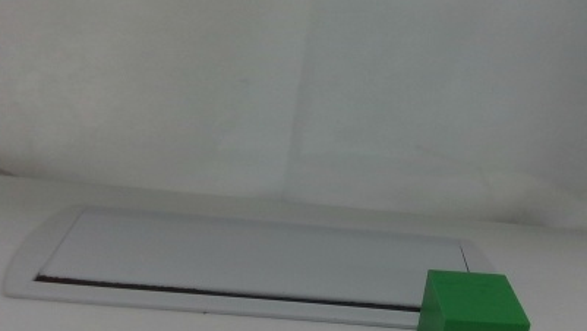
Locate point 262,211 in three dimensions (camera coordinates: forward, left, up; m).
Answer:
(0.561, 0.025, -0.038)

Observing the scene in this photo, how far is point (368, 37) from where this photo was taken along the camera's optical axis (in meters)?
0.511

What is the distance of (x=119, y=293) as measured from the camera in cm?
43.0

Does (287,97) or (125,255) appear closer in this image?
(125,255)

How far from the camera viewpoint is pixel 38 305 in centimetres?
41.7

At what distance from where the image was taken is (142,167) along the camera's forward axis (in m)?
0.577

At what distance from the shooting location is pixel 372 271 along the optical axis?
485 millimetres

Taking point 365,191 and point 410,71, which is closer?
point 410,71

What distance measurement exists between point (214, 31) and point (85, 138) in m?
0.147

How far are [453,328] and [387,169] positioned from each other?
0.232m

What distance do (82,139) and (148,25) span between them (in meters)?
0.119

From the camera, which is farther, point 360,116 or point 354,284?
point 360,116

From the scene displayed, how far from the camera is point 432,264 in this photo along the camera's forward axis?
50.3 centimetres

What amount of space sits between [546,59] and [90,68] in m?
0.365

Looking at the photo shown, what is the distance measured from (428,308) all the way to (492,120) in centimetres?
21.7

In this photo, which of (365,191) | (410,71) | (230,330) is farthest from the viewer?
(365,191)

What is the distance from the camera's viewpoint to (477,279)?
383mm

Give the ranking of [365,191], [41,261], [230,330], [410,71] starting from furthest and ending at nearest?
[365,191]
[410,71]
[41,261]
[230,330]

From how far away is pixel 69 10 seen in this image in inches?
20.30

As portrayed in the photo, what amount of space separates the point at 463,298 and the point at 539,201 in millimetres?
256

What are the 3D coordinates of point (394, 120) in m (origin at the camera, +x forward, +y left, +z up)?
(0.545, -0.084, 0.037)

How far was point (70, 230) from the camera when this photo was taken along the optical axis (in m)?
0.499

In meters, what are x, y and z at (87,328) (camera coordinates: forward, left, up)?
(0.401, 0.118, -0.094)
